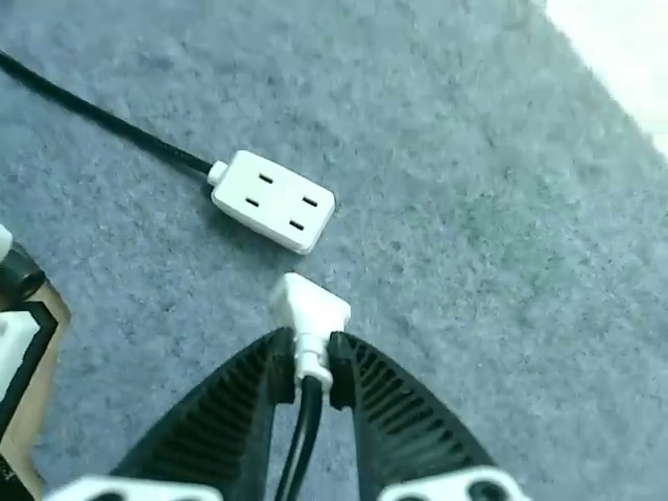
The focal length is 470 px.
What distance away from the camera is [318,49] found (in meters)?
0.233

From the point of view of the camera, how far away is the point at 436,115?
23.6 centimetres

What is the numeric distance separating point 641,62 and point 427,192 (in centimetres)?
14.4

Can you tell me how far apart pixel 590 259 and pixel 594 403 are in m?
0.070

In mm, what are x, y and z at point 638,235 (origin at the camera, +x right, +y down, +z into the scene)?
(150, -8, 242)

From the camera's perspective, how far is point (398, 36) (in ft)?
0.784

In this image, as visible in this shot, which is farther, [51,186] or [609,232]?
[609,232]

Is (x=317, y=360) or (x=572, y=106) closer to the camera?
(x=317, y=360)

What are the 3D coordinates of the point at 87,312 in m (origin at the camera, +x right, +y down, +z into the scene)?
(-0.113, 0.027, 0.206)

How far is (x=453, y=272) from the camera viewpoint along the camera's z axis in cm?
22.8

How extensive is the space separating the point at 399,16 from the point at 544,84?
8.3 cm

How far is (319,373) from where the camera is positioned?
0.390 ft

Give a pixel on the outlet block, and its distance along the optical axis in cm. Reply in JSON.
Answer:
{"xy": [272, 201], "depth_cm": 20.3}

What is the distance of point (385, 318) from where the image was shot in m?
0.221

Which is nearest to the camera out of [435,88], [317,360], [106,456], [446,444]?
[446,444]

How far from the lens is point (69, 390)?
20.2 cm

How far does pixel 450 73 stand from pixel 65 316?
214 millimetres

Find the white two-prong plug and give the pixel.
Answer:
(310,305)

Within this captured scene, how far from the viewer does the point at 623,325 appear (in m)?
0.236
